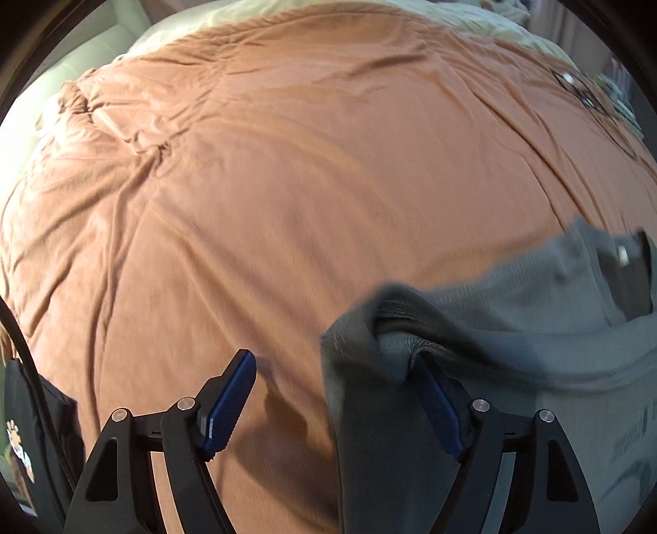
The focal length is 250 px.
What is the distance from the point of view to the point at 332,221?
15.6cm

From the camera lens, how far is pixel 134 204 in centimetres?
20.0

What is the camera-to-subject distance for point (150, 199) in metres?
0.199

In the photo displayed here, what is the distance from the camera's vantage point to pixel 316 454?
0.104 metres

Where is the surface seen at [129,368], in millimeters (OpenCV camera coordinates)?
(-146, 62, 132)

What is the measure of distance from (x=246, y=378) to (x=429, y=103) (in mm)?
295

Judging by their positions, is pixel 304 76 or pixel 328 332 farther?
pixel 304 76

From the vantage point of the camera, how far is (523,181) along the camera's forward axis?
15.5 centimetres

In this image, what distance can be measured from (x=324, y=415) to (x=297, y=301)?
0.204ft

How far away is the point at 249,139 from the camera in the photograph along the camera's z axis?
0.207 meters

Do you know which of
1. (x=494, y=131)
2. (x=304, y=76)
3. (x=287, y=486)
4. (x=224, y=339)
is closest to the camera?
(x=287, y=486)

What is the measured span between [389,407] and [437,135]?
0.216m

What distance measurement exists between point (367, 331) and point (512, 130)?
0.895 feet

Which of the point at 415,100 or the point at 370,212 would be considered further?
the point at 415,100

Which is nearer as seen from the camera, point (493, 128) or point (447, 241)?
point (447, 241)

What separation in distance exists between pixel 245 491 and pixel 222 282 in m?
0.128

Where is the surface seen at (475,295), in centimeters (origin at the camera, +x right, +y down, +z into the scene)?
(7.7, 0.7, 11.7)

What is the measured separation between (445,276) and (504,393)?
0.076 meters

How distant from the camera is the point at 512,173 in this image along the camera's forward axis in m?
0.160

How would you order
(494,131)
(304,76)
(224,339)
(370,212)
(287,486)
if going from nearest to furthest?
1. (287,486)
2. (224,339)
3. (370,212)
4. (494,131)
5. (304,76)

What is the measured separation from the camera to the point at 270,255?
0.495 feet

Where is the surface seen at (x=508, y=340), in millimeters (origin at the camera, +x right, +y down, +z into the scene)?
(92, 30, 103)

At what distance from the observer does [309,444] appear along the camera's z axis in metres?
0.107
